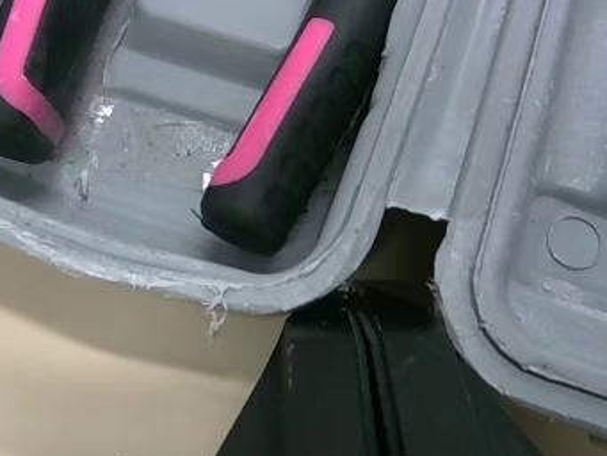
Q1. Between the spot at (234, 307) and the spot at (282, 34), which is at greater depth?
A1. the spot at (282, 34)

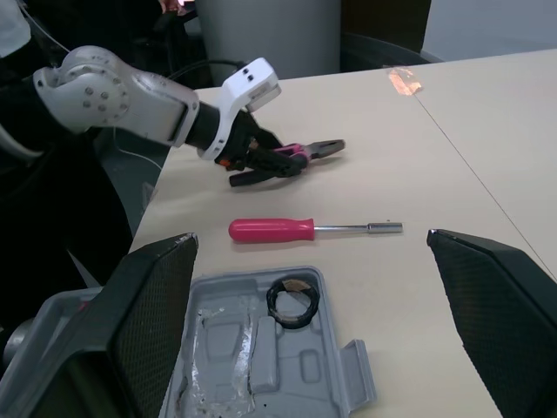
Q2. Between the spot at (32, 344) and the spot at (273, 186), which is at greater depth?
A2. the spot at (273, 186)

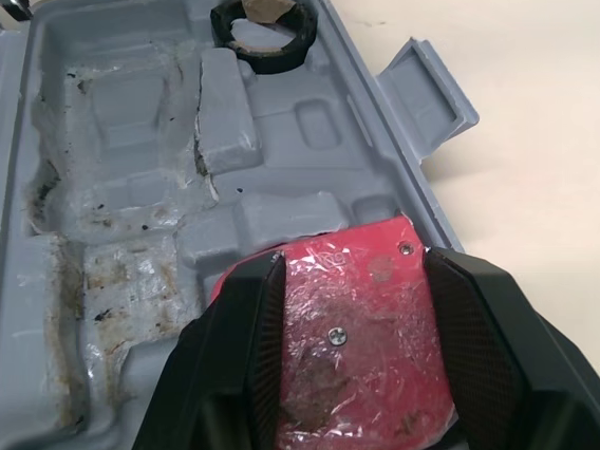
Q3. Between the spot at (381, 446) and the spot at (22, 51), which is at greater depth?
A3. the spot at (22, 51)

